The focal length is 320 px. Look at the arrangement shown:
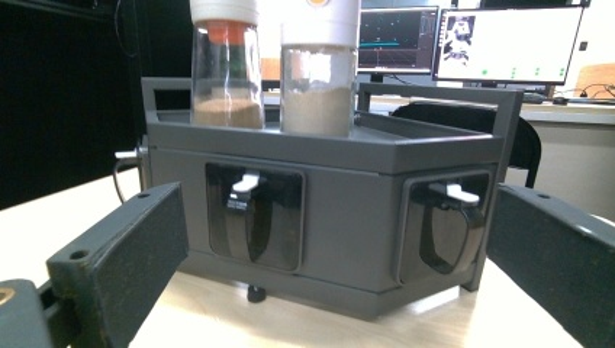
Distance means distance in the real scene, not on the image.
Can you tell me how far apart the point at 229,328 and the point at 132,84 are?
1600mm

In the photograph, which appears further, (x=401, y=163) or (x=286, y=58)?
(x=286, y=58)

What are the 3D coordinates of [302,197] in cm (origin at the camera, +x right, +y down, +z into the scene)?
(-0.3, 1.6, 21.2)

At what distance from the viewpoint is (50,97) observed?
1.290 meters

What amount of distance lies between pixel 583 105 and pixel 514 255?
1.741 m

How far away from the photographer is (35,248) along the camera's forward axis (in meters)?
0.300

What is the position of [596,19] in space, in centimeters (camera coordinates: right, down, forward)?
(274.4, -146.5, 298.5)

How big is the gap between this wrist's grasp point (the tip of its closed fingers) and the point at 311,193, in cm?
9.8

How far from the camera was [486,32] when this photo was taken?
158.2cm

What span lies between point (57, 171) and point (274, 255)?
154.2 cm

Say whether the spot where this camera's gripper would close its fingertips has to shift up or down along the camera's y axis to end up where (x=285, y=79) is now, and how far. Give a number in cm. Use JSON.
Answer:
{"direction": "up", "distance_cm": 8.2}

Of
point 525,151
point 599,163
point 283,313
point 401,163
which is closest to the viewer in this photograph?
point 401,163

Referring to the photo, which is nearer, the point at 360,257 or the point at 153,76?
the point at 360,257

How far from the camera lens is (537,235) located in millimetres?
79

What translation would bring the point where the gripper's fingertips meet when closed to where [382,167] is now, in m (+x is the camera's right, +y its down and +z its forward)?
(0.036, -0.011, 0.077)

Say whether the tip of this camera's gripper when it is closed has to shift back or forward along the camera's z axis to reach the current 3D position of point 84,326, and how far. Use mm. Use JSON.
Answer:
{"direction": "back", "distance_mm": 53}

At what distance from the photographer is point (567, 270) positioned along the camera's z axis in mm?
72

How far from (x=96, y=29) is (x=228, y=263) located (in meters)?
1.640

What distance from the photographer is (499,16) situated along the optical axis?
1.545 meters

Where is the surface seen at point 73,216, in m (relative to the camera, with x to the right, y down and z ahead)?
(-0.281, 0.051, 0.377)

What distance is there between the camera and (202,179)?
0.789 ft

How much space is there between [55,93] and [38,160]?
28.5cm

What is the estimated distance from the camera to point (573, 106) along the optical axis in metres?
1.335

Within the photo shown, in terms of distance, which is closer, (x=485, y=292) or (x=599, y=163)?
(x=485, y=292)

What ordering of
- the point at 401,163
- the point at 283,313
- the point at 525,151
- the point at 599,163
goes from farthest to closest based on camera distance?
the point at 599,163, the point at 525,151, the point at 283,313, the point at 401,163

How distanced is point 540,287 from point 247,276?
8.09 inches

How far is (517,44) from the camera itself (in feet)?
5.057
